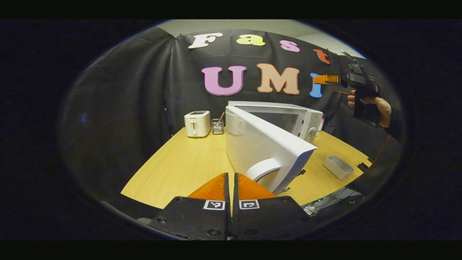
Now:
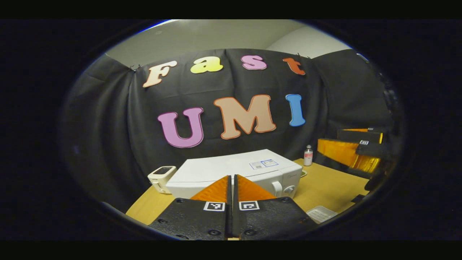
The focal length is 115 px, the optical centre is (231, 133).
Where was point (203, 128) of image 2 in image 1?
[243, 81]
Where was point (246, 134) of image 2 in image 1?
[276, 92]
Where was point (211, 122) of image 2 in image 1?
[251, 79]
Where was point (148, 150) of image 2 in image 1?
[185, 96]
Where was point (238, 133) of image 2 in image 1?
[271, 89]
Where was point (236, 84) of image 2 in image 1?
[275, 57]
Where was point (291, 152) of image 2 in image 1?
hidden
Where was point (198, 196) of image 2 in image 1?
on the gripper
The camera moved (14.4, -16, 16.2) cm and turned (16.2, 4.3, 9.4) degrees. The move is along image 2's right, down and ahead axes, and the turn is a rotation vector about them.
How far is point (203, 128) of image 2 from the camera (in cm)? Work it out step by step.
In image 1: (243, 81)
Lens distortion: too large to triangulate
Estimated depth ≈ 66.4 cm
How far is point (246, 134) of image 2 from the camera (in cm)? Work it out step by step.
In image 1: (276, 92)
Lens distortion: too large to triangulate
Estimated depth ≈ 70.5 cm
